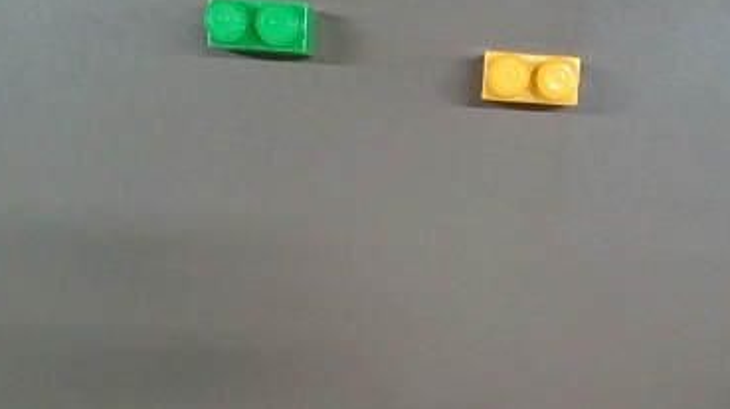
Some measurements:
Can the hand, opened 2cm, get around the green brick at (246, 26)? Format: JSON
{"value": false}
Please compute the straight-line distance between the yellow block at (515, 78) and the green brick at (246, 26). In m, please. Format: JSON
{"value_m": 0.172}
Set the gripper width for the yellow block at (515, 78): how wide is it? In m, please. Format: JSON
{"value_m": 0.032}
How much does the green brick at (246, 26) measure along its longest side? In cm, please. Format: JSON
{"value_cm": 6.8}
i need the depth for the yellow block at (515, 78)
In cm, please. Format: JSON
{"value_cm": 49.2}
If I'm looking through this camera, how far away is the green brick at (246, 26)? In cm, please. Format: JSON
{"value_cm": 47.6}
